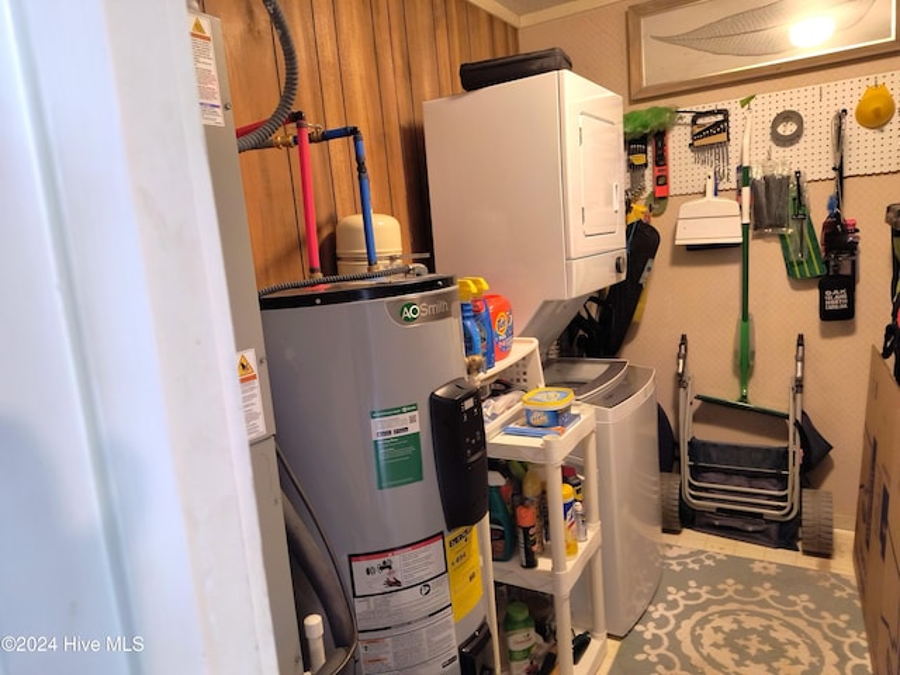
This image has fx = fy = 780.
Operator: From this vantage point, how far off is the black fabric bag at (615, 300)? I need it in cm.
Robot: The depth is 346 cm.
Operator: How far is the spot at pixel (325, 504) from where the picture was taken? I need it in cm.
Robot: Roughly 178 cm from the viewpoint.
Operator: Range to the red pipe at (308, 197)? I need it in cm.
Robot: The red pipe at (308, 197) sits about 211 cm away.
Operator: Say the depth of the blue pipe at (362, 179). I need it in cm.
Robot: Estimated at 214 cm.
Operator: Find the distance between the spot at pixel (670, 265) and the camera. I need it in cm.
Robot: Close to 348 cm.
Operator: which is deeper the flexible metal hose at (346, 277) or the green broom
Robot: The green broom, I'd say.
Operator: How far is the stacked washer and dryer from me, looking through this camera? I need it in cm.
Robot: Estimated at 258 cm.
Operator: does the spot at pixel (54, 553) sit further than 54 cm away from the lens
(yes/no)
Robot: Yes
